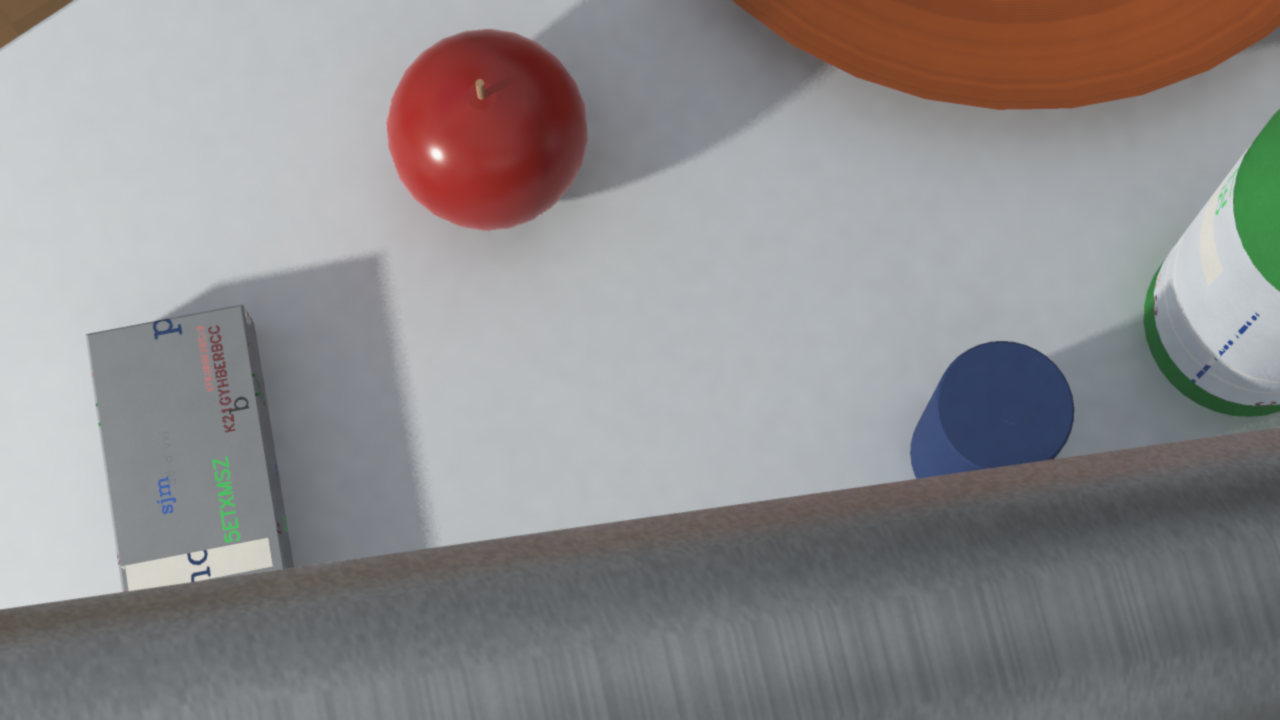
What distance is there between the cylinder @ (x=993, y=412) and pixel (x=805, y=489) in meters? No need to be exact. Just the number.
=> 0.08
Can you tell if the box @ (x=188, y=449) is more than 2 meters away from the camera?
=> Nope
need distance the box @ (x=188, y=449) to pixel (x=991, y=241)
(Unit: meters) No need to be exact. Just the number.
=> 0.26
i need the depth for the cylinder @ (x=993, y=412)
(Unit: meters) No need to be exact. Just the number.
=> 0.65
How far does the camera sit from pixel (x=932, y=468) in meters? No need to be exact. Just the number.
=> 0.68
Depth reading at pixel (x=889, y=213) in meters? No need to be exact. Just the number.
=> 0.74
